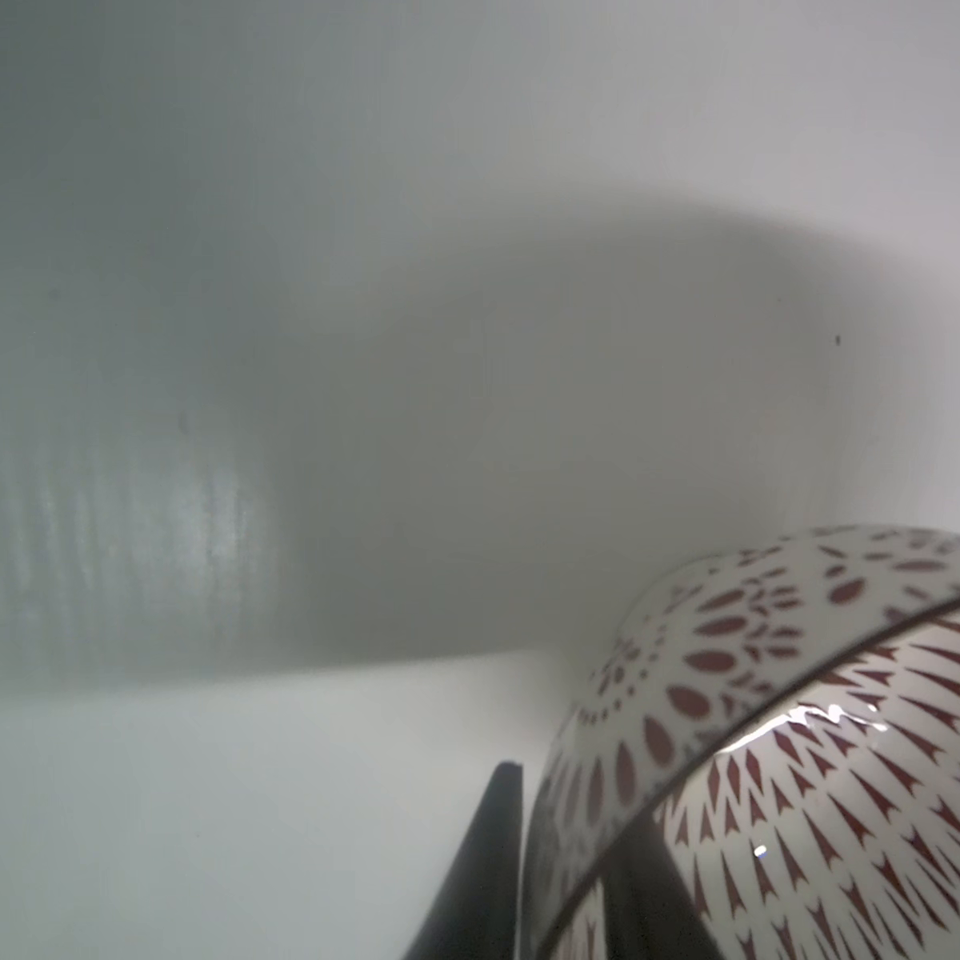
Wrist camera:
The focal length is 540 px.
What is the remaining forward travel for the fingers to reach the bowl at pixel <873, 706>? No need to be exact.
3 centimeters
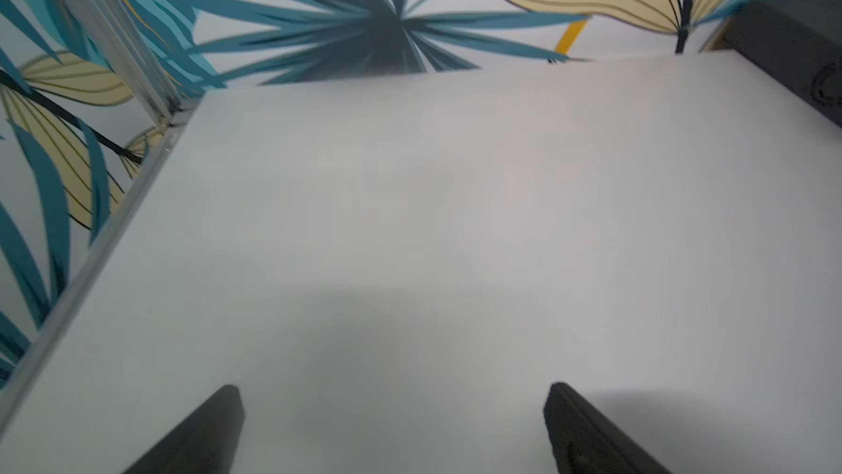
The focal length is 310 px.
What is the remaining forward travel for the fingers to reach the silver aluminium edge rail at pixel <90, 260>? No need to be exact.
17 centimeters
